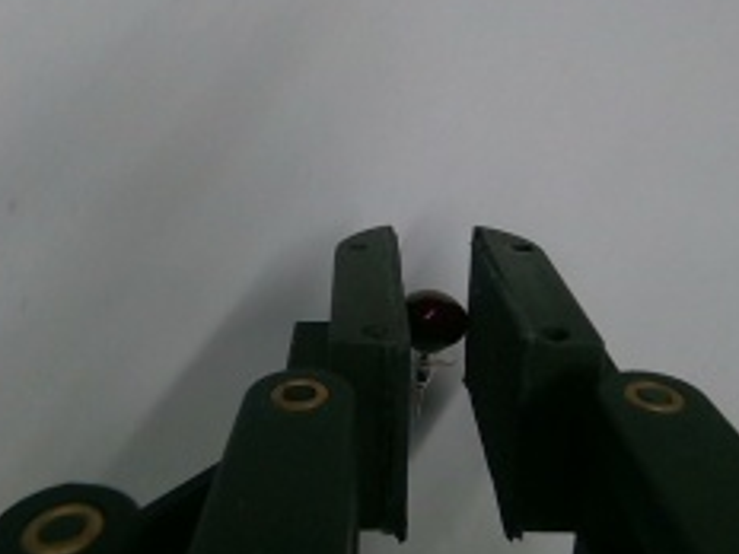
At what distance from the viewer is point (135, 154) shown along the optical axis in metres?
0.127

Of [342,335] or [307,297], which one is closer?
[342,335]

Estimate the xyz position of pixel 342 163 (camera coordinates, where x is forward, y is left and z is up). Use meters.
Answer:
(0.130, 0.005, 0.021)

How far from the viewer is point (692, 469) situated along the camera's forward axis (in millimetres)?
61

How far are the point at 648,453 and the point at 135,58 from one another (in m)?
0.114

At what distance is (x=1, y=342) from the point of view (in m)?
0.117

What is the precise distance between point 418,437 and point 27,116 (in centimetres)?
9.2

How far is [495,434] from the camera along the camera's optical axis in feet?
0.284

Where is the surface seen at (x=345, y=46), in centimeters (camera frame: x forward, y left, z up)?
(13.6, 0.5, 4.6)

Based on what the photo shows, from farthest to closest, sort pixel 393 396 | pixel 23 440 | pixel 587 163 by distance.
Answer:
1. pixel 587 163
2. pixel 23 440
3. pixel 393 396

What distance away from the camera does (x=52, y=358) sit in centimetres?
11.7

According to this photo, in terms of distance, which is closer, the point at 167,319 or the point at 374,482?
the point at 374,482

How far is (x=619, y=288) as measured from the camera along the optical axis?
0.420 ft

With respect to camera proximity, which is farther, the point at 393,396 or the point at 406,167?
the point at 406,167

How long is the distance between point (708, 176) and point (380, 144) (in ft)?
0.215

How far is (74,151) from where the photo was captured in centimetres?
12.6

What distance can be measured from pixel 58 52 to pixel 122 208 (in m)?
0.035

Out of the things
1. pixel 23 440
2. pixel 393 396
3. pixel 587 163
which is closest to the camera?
pixel 393 396

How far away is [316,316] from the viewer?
0.122 meters

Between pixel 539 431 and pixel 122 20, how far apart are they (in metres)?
0.111

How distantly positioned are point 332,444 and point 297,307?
0.195 ft

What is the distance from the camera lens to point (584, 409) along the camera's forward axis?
3.00 inches

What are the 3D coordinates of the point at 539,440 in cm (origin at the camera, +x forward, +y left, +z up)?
(7.8, -1.9, -1.8)
